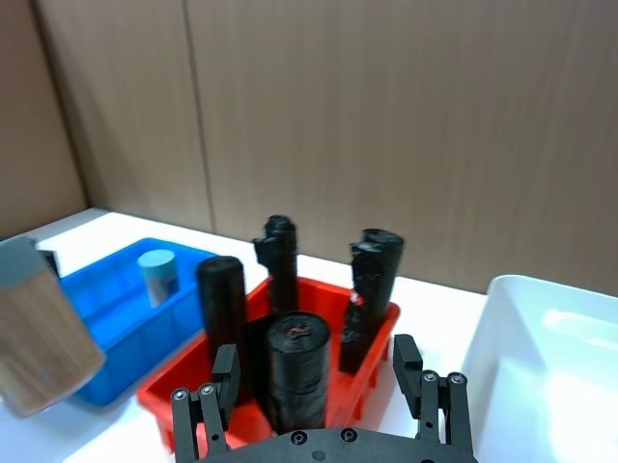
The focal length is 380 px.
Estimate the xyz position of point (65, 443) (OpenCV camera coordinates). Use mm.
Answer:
(-235, 206, 366)

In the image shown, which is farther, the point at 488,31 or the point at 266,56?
the point at 266,56

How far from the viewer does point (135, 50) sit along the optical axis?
69.1 centimetres

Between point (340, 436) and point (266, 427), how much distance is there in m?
0.301

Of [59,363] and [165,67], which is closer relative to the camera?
[59,363]

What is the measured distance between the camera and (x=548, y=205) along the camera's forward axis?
50.0cm

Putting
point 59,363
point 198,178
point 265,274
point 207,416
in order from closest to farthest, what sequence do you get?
1. point 207,416
2. point 59,363
3. point 265,274
4. point 198,178

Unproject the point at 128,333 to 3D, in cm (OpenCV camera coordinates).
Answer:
(-19.0, 10.9, 40.4)

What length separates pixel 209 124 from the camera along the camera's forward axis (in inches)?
27.11

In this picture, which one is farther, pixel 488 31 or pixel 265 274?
pixel 265 274

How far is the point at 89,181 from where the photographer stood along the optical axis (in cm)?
89.7

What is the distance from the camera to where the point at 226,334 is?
0.358 m

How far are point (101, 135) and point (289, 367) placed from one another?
0.773 meters

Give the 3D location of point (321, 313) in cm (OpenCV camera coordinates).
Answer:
(1.8, 10.6, 49.6)

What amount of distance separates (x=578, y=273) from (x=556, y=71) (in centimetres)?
26.8

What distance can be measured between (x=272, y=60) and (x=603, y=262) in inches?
21.59

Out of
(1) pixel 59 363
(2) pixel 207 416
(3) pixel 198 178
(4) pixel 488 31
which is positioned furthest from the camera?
(3) pixel 198 178

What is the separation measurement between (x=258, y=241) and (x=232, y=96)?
32.3 centimetres

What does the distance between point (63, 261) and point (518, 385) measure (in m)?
0.740

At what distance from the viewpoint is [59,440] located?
0.368 meters

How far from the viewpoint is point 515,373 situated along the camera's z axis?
43.6cm

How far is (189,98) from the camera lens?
684mm

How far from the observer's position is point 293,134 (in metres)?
0.623
